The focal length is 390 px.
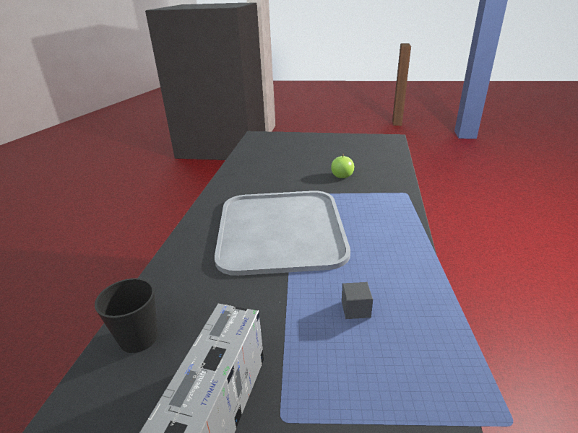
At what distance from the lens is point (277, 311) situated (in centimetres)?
65.0

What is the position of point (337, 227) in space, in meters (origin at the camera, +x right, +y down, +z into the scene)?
(0.105, 0.024, 0.855)

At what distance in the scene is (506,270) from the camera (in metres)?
1.699

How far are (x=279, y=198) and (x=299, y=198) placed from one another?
0.051 m

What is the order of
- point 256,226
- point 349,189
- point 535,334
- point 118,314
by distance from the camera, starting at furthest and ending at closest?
point 535,334, point 349,189, point 256,226, point 118,314

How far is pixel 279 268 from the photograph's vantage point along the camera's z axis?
730mm

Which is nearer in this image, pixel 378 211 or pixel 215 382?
pixel 215 382

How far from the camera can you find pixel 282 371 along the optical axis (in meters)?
0.551

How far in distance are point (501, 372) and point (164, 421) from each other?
1238mm

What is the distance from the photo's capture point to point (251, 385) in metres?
0.522

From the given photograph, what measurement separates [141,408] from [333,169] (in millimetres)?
728

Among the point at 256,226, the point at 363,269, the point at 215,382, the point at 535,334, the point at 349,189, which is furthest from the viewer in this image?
the point at 535,334

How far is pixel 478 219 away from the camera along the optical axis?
2.056 metres

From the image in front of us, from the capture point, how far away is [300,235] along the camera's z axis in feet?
2.734

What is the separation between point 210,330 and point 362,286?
261 mm

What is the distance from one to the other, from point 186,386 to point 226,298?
0.261 metres

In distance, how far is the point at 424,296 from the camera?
66.9cm

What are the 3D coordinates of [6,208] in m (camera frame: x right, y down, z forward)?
(-1.682, -0.045, 2.333)

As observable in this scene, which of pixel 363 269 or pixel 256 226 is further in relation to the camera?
pixel 256 226

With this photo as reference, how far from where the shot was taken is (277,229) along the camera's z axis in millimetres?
858

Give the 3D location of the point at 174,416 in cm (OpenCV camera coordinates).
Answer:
(-11.5, 20.2, 39.4)

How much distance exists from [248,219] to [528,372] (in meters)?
1.069

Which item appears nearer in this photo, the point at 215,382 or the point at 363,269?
the point at 215,382
